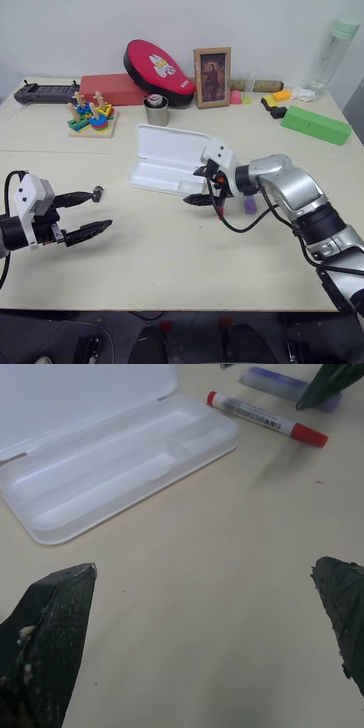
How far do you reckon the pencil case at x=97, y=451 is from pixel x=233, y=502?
approximately 131 millimetres
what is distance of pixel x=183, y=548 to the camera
approximately 219 millimetres
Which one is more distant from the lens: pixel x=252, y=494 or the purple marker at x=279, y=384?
the purple marker at x=279, y=384
